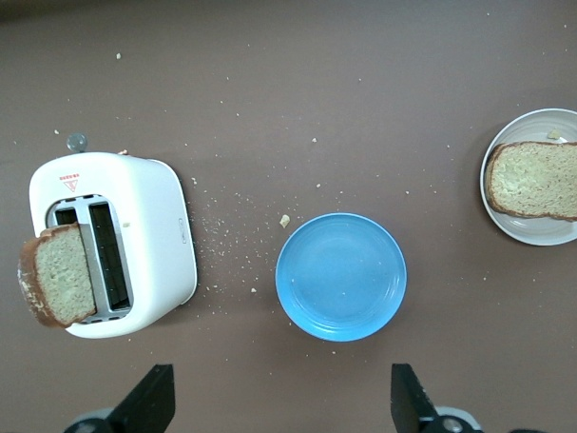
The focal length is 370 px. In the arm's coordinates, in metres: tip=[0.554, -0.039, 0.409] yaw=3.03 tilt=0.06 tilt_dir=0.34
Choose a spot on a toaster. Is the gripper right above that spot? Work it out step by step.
Toaster: at (144, 239)
Going straight down, the gripper lands at: (316, 242)
Error right in the picture ≈ -0.198 m
Error up in the picture ≈ 0.025 m
Picture right, in the arm's axes = (cos(yaw), sin(yaw)) = (cos(3.03), sin(3.03)) = (-0.994, 0.111)
Picture up, in the arm's axes = (-sin(yaw), cos(yaw)) = (-0.111, -0.994)
Move = error right × picture right + error up × picture up = -0.198 × (-0.994, 0.111) + 0.025 × (-0.111, -0.994) = (0.194, -0.047) m
New position = tip + move = (0.554, -0.039) + (0.194, -0.047) = (0.748, -0.086) m
Distance to move = √(0.194² + (-0.047)²) = 0.200 m
Lined up (within 0.02 m)? 0.200 ≥ 0.02, so no
